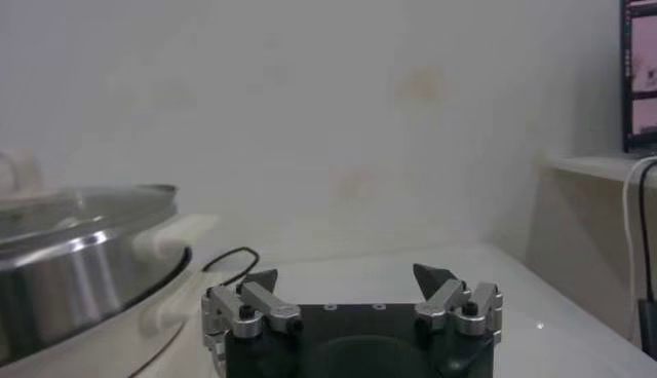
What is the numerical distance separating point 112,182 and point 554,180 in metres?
0.873

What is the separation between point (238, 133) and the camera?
0.635m

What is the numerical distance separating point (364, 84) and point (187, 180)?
0.384 m

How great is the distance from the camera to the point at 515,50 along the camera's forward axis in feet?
2.011

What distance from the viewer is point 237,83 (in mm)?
616

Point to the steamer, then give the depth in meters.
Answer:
[71, 277], 0.224 meters

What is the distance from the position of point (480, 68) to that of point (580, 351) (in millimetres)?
477

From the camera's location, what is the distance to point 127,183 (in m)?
0.660

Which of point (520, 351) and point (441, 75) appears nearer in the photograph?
point (520, 351)

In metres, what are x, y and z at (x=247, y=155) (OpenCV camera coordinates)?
(-0.159, -0.075, 0.644)

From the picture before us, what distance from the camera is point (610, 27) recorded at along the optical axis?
2.006ft

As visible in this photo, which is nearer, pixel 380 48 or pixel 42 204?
pixel 42 204

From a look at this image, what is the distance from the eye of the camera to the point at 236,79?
615 millimetres

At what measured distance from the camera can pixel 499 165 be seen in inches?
25.79

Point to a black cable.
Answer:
[242,249]

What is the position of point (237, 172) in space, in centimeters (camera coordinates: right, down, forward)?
(-18.0, -4.4, 65.0)

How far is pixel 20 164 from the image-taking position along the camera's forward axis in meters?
0.654

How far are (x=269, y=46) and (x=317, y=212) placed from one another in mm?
316

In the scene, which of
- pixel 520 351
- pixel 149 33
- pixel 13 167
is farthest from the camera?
pixel 13 167
